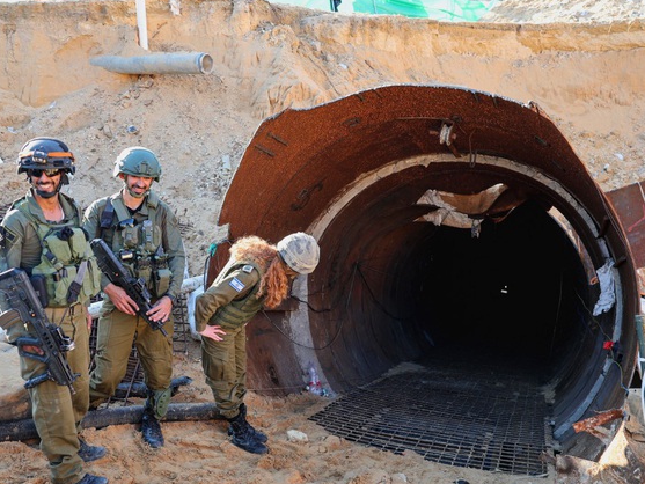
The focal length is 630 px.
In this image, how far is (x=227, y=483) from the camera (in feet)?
12.7

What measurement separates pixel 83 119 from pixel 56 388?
9029 mm

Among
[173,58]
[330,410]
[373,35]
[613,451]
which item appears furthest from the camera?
[373,35]

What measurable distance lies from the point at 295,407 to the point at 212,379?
164cm

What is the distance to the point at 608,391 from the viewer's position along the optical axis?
4.95 metres

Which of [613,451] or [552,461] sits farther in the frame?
[552,461]

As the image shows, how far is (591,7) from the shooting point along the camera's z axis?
17.1 metres

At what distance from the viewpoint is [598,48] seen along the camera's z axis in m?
15.5

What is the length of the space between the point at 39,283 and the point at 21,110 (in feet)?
30.9

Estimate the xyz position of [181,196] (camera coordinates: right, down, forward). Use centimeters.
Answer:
(-227, -73, 1019)

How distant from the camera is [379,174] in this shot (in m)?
6.80

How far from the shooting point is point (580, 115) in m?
15.2

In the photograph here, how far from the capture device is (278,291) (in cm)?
435

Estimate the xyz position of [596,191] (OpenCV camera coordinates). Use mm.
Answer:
(1963, -360, 4495)

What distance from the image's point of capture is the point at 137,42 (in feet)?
41.2

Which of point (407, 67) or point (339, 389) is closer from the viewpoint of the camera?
point (339, 389)

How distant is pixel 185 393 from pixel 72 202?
7.03 feet

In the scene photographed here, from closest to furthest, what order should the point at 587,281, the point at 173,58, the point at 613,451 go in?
the point at 613,451, the point at 587,281, the point at 173,58

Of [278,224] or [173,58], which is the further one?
[173,58]

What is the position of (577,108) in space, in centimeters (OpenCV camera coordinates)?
(619, -324, 1531)

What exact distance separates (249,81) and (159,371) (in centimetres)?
927

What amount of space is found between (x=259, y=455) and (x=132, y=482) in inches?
38.3

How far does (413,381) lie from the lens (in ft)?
25.9
